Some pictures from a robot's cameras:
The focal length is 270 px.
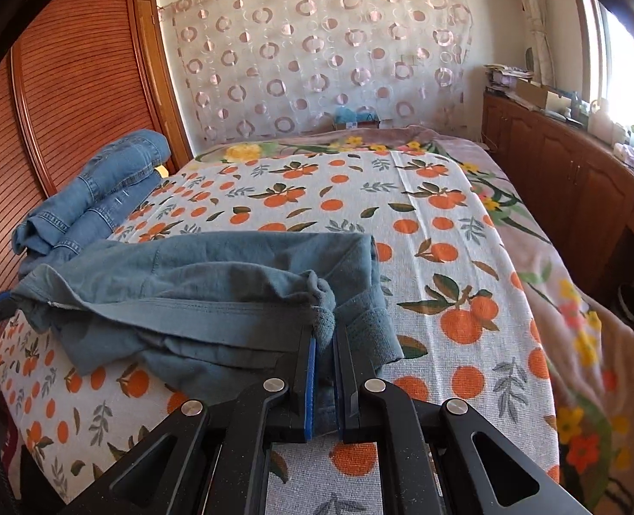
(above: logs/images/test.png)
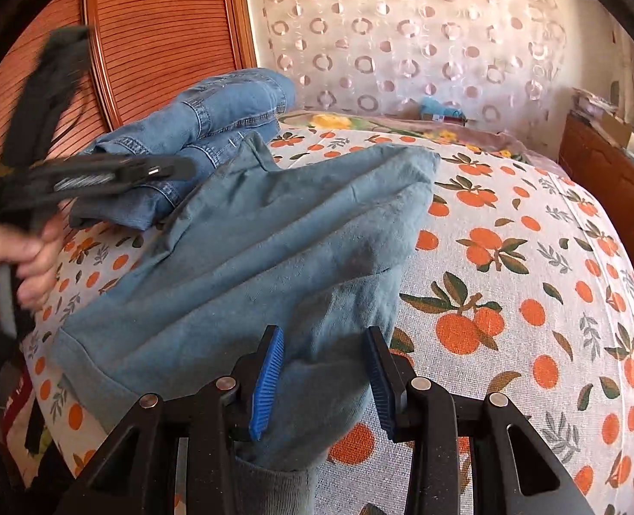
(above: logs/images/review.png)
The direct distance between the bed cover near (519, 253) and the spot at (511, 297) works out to 0.048 metres.
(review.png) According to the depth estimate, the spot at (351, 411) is 0.096 metres from the camera.
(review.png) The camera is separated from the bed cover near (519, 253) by 0.157 metres.
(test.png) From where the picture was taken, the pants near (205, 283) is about 0.140 metres away.
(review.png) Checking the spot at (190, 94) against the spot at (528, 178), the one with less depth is the spot at (528, 178).
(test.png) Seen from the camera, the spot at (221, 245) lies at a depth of 0.172 metres.
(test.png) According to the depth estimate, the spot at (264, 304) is 0.127 metres from the camera.
